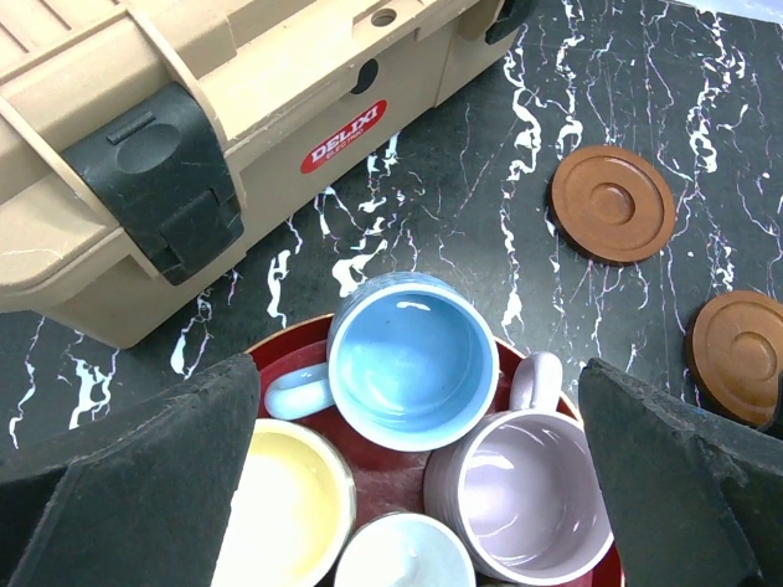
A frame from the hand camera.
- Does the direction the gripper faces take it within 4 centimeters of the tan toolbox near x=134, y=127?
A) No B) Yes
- A
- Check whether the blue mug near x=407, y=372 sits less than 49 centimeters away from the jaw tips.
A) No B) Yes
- B
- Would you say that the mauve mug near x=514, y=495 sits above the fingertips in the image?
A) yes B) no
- B
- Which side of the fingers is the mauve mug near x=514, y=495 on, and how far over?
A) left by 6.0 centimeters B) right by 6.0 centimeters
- B
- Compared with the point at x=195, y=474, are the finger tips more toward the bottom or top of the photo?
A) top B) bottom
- A
